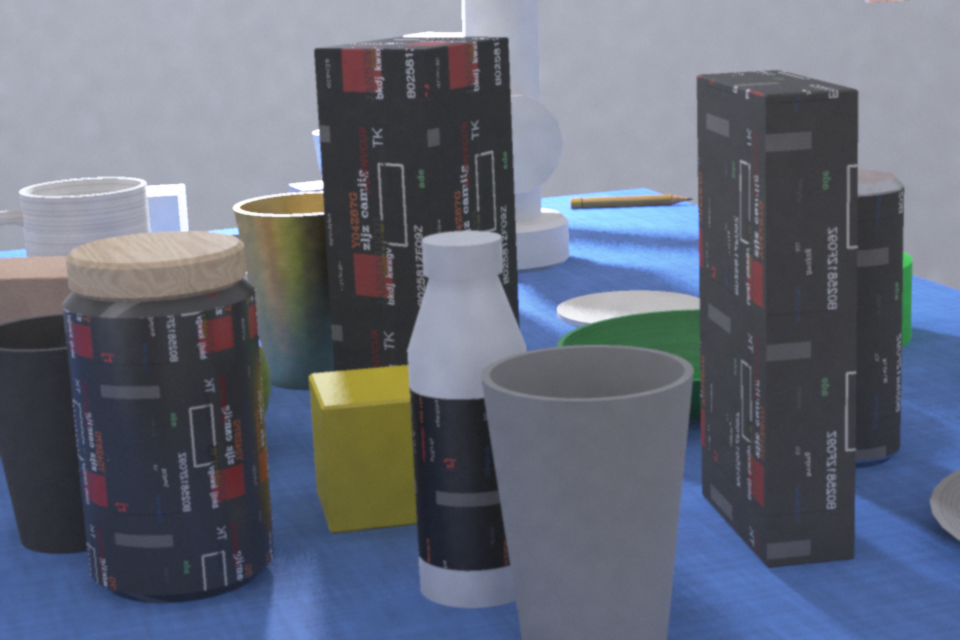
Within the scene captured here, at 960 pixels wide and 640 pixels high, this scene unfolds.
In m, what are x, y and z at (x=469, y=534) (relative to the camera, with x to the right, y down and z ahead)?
(-0.004, 0.081, 0.649)

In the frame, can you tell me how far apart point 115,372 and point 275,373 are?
0.330 meters

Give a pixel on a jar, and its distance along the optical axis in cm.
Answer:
[168, 414], 64.9 cm

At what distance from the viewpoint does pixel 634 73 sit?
4.099m

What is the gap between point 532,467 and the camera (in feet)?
1.884

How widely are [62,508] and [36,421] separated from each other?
0.041m

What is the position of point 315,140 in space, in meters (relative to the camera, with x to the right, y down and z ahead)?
(-0.141, -0.154, 1.467)

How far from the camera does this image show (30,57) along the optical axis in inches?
153.47

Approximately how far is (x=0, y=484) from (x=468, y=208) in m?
0.264

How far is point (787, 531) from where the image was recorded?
0.679 metres

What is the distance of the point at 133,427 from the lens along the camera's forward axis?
2.134 ft

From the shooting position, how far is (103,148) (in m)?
3.966

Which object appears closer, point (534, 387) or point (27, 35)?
point (534, 387)

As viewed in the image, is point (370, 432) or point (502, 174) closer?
point (370, 432)

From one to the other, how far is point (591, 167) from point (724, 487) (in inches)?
135.29

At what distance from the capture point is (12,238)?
156.82 inches

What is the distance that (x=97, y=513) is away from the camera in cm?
66.9

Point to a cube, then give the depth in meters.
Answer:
[363, 448], 0.734 meters

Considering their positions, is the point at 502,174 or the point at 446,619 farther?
the point at 502,174
